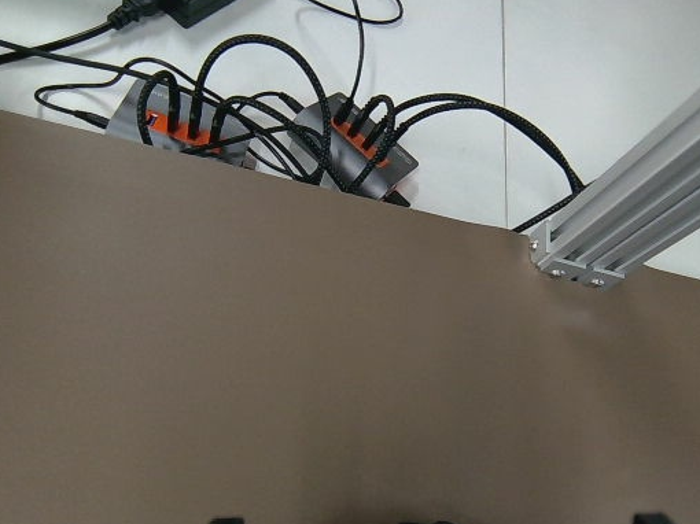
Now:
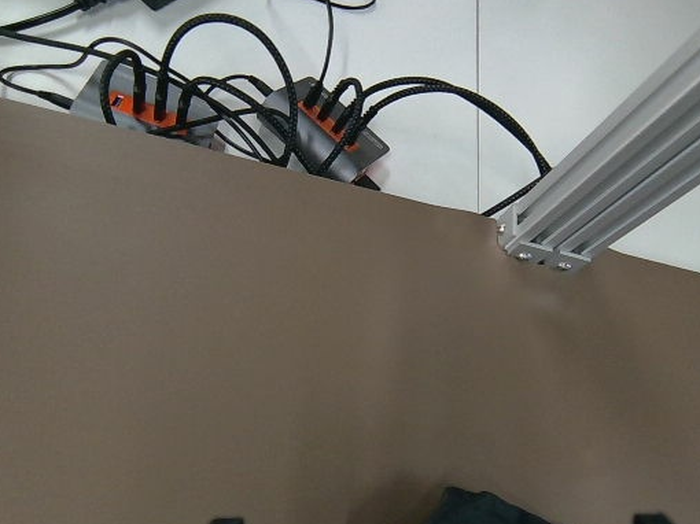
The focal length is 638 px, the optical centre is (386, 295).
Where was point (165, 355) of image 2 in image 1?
[204, 376]
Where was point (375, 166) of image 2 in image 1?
[404, 181]
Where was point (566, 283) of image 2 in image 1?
[599, 300]
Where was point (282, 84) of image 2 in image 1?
[313, 101]
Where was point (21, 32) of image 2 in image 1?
[55, 52]
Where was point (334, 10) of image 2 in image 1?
[364, 26]
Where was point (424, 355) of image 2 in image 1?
[459, 374]
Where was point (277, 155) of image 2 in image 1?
[309, 172]
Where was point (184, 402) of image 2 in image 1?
[224, 423]
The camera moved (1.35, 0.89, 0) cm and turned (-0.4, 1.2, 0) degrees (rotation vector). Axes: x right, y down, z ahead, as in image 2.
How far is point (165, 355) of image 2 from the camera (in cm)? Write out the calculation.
In image 1: (204, 376)
Lens distortion: small
With the camera's turn undone = (204, 376) rotated by (0.4, -1.2, 0) degrees = (190, 372)
Parallax in x = 190 - 165 = 25 px
Pixels from centre = 190 - 386 = -196 px
Depth = (focal length · move right - pixels from centre · move ahead) / parallax = (638 · 1.35 - (-196) · 0) / 25 = (861.3 - 0) / 25 = 861.3 / 25 = 34.5 cm
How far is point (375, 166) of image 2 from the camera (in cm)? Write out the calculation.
In image 1: (404, 181)
Lens distortion: small
With the camera's turn undone = (404, 181) rotated by (0.4, -1.2, 0) degrees = (391, 176)
Parallax in x = 391 - 375 = 16 px
Pixels from centre = 391 - 386 = 5 px
Depth = (focal length · move right - pixels from centre · move ahead) / parallax = (638 · 1.35 - 5 · 0) / 16 = (861.3 - 0) / 16 = 861.3 / 16 = 53.8 cm
